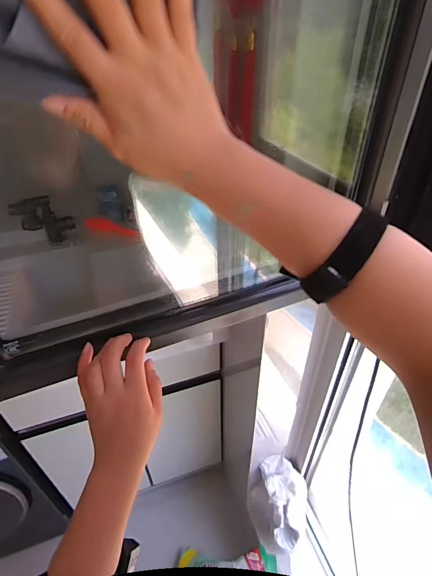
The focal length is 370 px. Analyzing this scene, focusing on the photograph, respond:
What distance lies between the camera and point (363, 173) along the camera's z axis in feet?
1.358

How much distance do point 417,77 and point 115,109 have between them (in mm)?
291

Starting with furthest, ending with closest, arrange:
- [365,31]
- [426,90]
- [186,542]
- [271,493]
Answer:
1. [186,542]
2. [271,493]
3. [426,90]
4. [365,31]

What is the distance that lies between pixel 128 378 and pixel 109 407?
0.033 m

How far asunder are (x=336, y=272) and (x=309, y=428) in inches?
31.13

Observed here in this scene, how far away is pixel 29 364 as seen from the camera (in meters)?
0.403

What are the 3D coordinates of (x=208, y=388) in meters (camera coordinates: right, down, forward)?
(-0.028, 0.385, 1.417)

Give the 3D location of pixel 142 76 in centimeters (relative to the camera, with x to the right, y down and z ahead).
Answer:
(-4.9, -14.0, 24.5)

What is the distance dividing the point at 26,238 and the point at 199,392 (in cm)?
79.9

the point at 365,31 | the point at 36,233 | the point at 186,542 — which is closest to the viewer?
the point at 365,31

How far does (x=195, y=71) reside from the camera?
10.23 inches

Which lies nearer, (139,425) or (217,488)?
(139,425)

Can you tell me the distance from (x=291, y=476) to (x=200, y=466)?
0.456 metres

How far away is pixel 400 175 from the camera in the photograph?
503 millimetres

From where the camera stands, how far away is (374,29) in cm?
35.5

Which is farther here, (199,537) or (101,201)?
(199,537)

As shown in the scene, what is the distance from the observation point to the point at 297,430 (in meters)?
0.994

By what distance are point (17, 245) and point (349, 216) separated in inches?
42.11

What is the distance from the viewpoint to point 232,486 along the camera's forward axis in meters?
1.339

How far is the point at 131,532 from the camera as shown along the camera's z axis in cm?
121.1

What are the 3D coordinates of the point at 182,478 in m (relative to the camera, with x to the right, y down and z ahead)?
(-0.122, 0.689, 1.343)

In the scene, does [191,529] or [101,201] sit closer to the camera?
[101,201]

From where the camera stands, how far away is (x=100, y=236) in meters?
1.042
